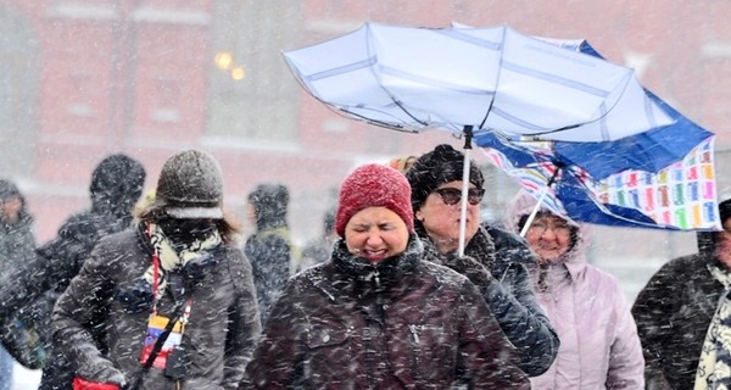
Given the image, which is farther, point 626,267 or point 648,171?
point 626,267

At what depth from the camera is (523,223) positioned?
9490mm

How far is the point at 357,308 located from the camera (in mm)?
6062

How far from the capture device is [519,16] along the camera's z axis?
5949cm

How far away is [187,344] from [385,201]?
1.74 meters

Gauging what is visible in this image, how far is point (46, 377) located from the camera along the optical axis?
9.31 metres

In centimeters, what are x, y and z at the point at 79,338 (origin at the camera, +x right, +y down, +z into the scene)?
(-79, 39, 793)

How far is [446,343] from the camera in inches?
239

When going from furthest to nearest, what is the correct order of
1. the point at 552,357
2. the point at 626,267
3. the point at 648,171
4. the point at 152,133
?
the point at 152,133
the point at 626,267
the point at 648,171
the point at 552,357

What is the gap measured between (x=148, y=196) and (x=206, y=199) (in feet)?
6.15

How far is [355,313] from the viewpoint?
6046mm

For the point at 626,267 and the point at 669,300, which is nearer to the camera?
the point at 669,300

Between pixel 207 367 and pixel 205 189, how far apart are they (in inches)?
20.1

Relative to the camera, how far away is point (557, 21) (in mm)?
60134

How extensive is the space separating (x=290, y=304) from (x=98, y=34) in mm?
51128

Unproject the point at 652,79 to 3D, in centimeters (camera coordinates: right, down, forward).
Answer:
(569, -228, 5697)

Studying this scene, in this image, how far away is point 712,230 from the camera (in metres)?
9.64

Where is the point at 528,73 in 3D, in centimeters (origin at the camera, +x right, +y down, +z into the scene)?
(43, -32, 762)

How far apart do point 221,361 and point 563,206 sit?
1.77 meters

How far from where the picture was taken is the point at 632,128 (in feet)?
27.1

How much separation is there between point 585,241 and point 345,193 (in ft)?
11.2

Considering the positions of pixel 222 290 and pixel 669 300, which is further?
pixel 669 300

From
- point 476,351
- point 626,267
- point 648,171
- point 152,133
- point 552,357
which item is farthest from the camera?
point 152,133
